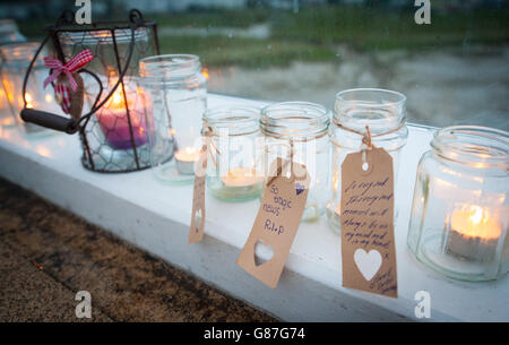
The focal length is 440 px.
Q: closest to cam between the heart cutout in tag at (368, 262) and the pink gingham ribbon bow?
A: heart cutout in tag
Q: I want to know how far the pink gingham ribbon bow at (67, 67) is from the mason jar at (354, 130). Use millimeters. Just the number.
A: 312
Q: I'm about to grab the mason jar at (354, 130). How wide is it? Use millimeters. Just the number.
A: 64
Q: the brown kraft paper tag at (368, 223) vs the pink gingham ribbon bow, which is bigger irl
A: brown kraft paper tag
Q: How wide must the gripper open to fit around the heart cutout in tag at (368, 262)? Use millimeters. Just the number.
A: 26
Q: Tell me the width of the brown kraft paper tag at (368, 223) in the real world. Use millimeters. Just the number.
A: 39
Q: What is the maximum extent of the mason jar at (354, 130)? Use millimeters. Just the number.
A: 124
